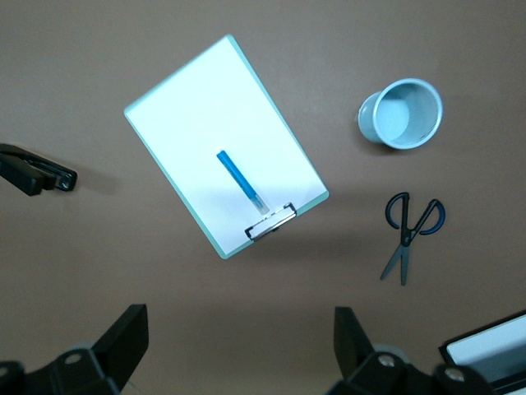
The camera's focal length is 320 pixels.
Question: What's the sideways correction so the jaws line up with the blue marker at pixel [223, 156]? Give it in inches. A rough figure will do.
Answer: 2 in left.

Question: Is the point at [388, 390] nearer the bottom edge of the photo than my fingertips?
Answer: Yes.

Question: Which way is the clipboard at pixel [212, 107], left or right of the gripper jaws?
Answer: left

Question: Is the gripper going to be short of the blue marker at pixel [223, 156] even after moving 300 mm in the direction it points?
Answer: yes

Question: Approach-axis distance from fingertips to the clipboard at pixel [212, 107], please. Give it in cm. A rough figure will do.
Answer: About 38 cm.

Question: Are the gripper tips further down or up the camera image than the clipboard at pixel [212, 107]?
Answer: Down.

